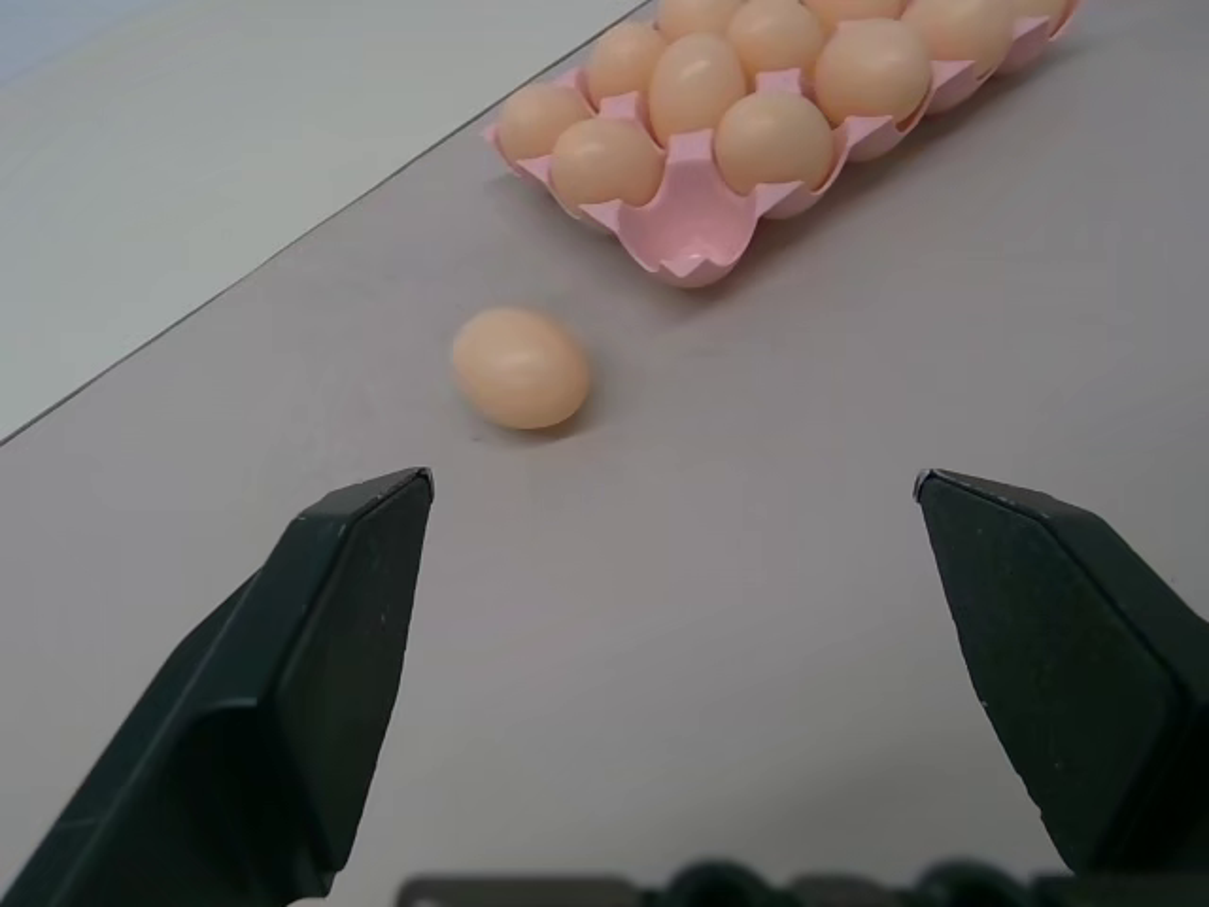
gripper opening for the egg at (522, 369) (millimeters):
46
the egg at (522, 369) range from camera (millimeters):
236
